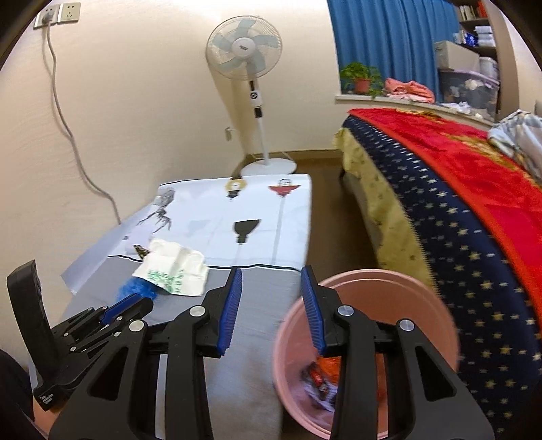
Query: Tell me how far into the scene pixel column 155, row 276 sits, measured from the camera. (in centimeters) No need to be exact.
Result: 29
Query: Let me check the distance from pixel column 396, row 264 to pixel column 267, row 110. (in centimeters) No need to be exact.
Result: 139
Query: Is pixel column 267, row 110 or pixel column 387, row 160 the nearer one?
Result: pixel column 387, row 160
Query: What's the z-distance of pixel column 110, row 257 from the camera, in centimeters? No need to be exact.
Result: 40
